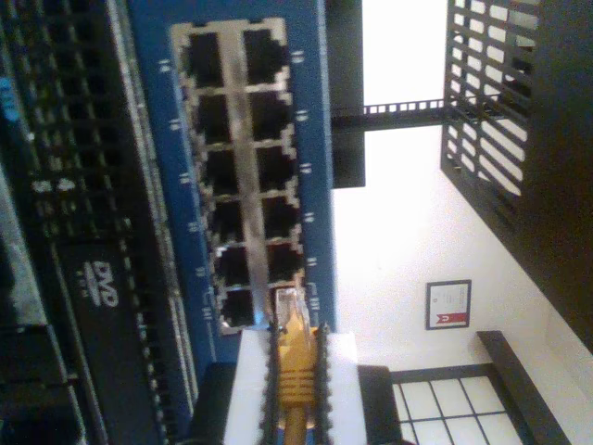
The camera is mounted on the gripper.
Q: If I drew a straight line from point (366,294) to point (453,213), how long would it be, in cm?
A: 70.4 centimeters or so.
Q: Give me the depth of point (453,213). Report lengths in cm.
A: Point (453,213) sits about 311.5 centimeters away.
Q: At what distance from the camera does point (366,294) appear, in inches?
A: That's 132.6 inches.
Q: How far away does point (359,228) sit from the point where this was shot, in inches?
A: Its depth is about 121.9 inches.
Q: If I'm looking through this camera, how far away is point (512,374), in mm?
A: Roughly 3292 millimeters from the viewpoint.
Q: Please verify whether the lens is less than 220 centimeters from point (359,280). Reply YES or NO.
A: NO.
